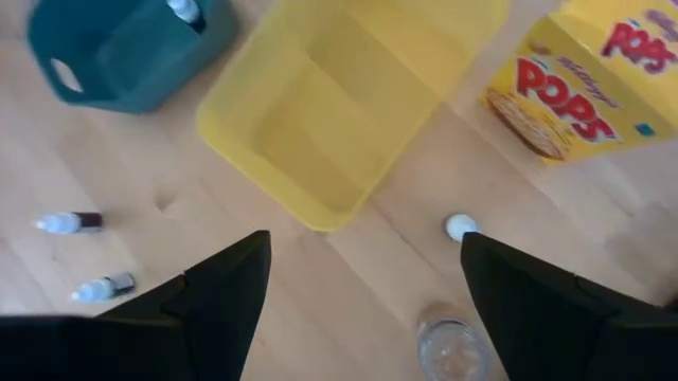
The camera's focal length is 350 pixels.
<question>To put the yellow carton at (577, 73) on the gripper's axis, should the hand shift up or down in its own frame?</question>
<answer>up</answer>
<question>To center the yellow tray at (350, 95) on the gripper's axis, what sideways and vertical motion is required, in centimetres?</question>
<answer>0.1 cm to the left / 2.8 cm up</answer>
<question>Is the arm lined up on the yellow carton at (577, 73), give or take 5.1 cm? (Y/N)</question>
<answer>N</answer>
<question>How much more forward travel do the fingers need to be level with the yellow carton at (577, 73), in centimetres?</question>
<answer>6.6 cm</answer>
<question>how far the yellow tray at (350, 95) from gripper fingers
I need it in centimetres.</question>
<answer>19.3 cm</answer>
